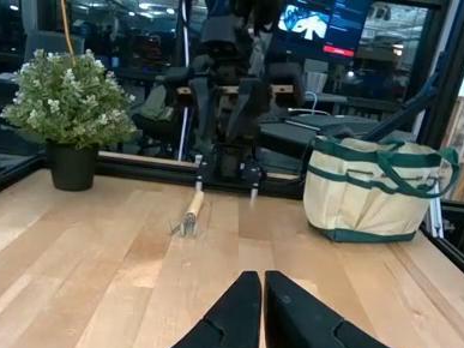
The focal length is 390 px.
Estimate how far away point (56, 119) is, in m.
0.572
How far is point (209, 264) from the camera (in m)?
0.499
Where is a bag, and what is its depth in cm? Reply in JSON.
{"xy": [372, 180], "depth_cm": 56.3}
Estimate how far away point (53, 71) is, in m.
0.583
